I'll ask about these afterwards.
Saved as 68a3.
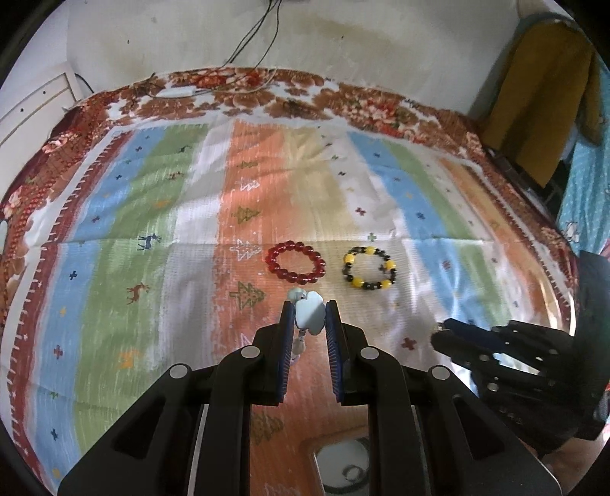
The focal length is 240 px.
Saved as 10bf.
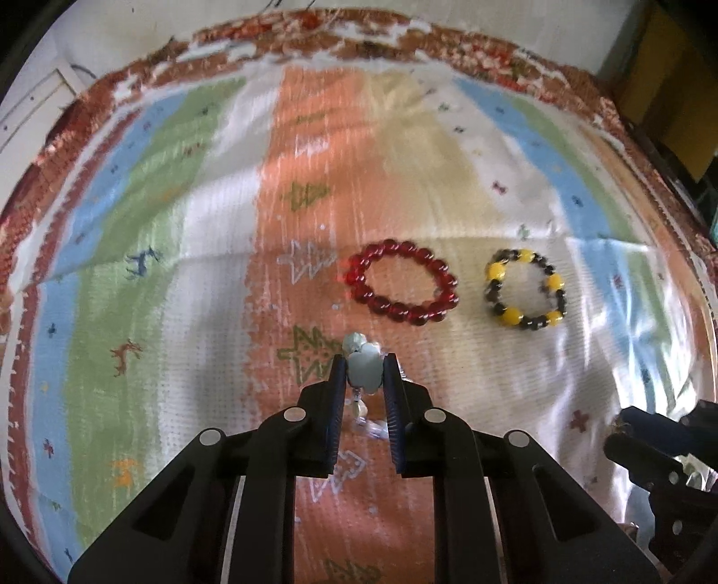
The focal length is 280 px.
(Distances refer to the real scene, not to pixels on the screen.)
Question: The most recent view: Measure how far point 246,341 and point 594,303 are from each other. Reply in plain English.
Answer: The distance is about 299 millimeters.

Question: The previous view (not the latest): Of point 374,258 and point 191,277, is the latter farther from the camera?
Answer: No

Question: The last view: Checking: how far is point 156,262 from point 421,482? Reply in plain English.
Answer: Straight line: 246 millimeters.

